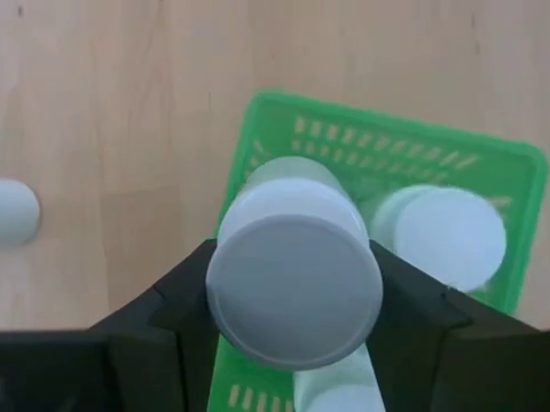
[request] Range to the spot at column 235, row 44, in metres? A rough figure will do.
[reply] 0.20 metres.
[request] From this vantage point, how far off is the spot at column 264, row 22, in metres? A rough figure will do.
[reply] 0.20 metres.
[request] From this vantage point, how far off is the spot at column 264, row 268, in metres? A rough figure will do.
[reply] 0.08 metres.
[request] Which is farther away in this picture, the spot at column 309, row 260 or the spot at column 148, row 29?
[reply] The spot at column 148, row 29.
